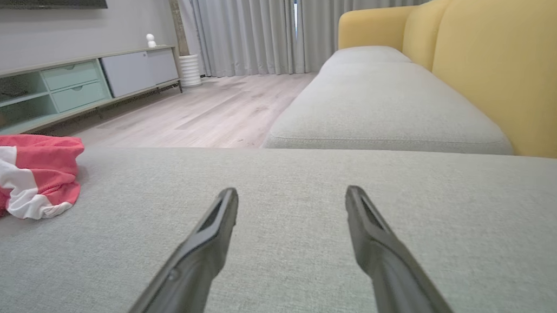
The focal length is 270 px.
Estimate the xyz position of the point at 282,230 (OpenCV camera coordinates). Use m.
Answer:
(0.004, 0.072, 0.257)

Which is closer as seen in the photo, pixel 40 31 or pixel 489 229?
pixel 489 229

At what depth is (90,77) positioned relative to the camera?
209.4 centimetres

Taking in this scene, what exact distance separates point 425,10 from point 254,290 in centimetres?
205.9

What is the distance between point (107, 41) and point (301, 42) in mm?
2199

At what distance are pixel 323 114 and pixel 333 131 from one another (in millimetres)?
82

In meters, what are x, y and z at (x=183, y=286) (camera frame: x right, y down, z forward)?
(-0.024, 0.033, 0.066)

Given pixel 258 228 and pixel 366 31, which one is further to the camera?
pixel 366 31

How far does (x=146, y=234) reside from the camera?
0.895ft

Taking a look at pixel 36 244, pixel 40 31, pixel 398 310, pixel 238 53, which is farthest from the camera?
pixel 238 53

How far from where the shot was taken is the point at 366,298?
185 mm

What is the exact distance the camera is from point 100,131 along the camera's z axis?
202.2 cm

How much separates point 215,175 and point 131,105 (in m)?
2.826

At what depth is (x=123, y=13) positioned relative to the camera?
2.764m

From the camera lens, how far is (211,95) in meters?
2.871

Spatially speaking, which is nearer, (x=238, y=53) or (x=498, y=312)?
(x=498, y=312)

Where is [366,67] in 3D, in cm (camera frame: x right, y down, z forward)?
(40.7, -41.4, 125.1)

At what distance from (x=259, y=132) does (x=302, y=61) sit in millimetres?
2344

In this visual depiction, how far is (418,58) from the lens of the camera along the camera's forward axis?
1656 millimetres

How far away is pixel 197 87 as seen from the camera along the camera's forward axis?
3358mm

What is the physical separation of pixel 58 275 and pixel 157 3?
3.721 metres

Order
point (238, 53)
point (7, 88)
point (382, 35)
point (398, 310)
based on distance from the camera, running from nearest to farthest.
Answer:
point (398, 310), point (7, 88), point (382, 35), point (238, 53)

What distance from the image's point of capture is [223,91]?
2.981 meters
